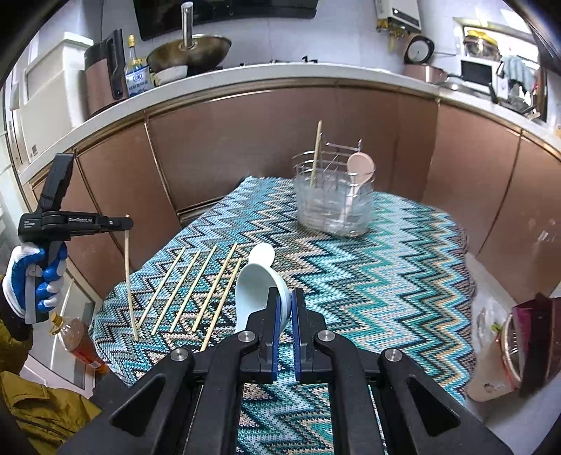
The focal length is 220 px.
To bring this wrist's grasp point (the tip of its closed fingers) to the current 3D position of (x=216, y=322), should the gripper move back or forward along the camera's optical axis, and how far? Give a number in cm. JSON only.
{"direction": "forward", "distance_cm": 14.9}

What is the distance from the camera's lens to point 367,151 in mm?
727

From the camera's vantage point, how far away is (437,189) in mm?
904

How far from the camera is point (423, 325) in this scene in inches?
9.27

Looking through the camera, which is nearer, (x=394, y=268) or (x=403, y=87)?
(x=394, y=268)

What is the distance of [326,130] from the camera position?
629 millimetres

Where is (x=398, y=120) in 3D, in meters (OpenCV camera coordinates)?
(0.449, -0.471, 0.683)

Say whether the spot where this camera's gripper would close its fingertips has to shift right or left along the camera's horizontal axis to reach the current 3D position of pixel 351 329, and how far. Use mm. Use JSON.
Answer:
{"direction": "right", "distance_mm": 84}

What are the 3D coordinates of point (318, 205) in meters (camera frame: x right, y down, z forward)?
(0.057, -0.057, 0.372)

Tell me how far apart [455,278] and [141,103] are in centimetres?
78.3

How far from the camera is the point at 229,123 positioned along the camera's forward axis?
518mm

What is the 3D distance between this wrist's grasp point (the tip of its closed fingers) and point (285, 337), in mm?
154

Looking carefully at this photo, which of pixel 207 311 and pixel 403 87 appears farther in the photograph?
pixel 403 87

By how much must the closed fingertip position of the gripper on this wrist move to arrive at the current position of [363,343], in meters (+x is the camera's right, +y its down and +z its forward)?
(0.096, 0.095, 0.106)

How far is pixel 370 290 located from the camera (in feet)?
0.971

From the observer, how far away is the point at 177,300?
0.310 m

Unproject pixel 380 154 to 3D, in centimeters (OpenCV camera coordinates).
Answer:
(37.7, -33.2, 75.8)

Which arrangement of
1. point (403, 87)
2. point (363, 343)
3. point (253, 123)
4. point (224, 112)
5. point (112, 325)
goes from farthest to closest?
point (403, 87), point (253, 123), point (224, 112), point (112, 325), point (363, 343)

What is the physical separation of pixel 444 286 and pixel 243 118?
607 mm

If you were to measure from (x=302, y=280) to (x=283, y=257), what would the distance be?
0.062 meters

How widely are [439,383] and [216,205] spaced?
22.90 inches

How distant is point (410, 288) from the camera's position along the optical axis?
28.5 cm

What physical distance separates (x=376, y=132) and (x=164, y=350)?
87.7 centimetres

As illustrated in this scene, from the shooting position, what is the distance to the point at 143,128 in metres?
0.426

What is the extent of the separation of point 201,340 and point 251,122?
543 mm

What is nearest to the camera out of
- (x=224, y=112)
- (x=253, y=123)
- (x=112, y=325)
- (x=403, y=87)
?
(x=112, y=325)

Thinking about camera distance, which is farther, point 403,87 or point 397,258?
point 403,87
